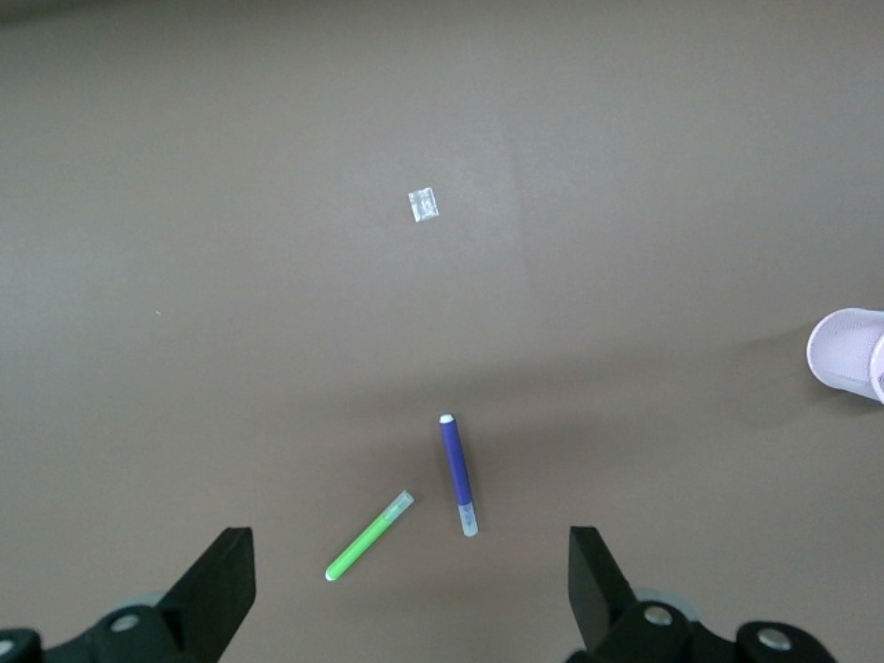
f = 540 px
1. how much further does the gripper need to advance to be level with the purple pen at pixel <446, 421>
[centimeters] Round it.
39 centimeters in the pointing direction.
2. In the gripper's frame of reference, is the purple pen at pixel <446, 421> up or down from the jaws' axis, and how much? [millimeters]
Go 59 millimeters down.
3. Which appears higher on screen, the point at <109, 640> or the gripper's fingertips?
In the 2D image, the gripper's fingertips appear higher than the point at <109, 640>.
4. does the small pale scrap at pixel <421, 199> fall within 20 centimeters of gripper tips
No
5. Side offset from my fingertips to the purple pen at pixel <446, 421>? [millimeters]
About 10 millimeters right.
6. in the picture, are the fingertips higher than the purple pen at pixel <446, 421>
No.
